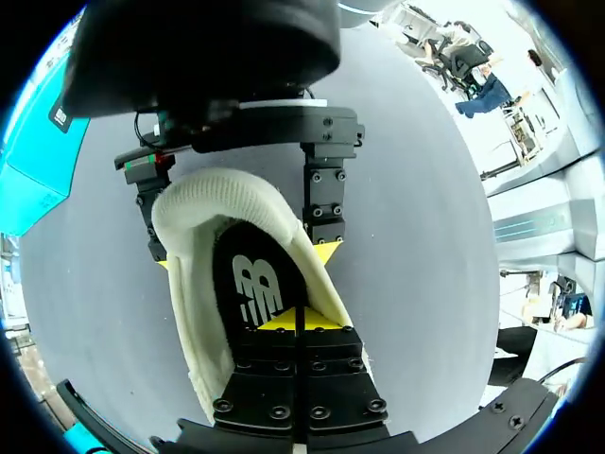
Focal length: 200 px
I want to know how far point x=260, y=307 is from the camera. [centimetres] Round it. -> 12 centimetres.
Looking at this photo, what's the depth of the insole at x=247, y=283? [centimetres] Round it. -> 12 centimetres.
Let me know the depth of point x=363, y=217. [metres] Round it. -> 0.19 metres.
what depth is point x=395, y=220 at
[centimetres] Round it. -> 19 centimetres.
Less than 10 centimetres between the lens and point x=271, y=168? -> No.
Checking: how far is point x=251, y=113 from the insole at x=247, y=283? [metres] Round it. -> 0.09 metres.
